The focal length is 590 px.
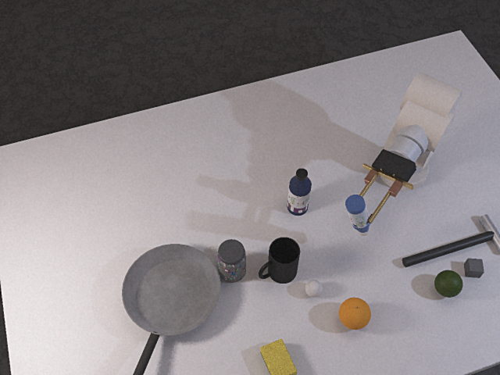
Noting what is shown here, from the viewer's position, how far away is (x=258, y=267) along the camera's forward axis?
4.937ft

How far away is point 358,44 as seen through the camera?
2818mm

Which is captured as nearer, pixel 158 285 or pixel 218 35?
pixel 158 285

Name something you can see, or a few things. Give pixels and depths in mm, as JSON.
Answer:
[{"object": "jar", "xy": [231, 261], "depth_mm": 1388}, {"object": "ball", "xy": [313, 288], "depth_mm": 1429}]

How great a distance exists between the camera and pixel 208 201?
1613 mm

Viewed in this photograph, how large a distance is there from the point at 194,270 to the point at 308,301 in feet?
0.970

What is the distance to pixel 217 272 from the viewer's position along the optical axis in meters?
1.449

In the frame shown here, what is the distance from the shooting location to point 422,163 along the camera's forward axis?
4.973ft

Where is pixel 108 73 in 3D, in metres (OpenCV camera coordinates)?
(-0.654, -0.525, 2.711)

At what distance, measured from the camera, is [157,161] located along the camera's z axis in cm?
168.9

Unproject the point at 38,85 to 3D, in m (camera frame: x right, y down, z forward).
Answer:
(-0.961, -0.464, 2.671)

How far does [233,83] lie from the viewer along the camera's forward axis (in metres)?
2.676

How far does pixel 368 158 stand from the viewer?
5.561 ft

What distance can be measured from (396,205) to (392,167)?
23.1 cm

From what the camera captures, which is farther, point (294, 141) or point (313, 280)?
point (294, 141)

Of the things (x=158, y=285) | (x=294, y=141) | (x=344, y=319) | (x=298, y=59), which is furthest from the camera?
(x=298, y=59)

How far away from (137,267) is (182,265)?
115 mm

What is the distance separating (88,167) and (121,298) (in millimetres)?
421
